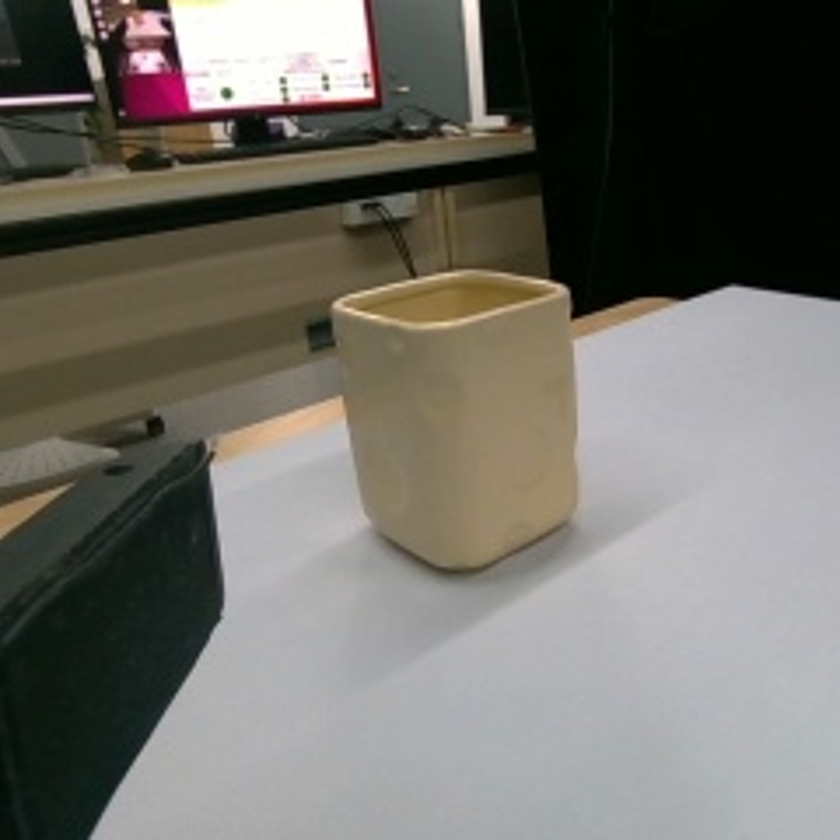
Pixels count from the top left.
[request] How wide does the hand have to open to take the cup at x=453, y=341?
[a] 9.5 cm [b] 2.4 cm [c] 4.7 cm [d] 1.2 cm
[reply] [a]
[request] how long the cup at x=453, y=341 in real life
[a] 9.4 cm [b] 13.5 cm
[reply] [b]
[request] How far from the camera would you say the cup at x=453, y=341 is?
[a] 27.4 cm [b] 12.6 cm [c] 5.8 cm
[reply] [a]
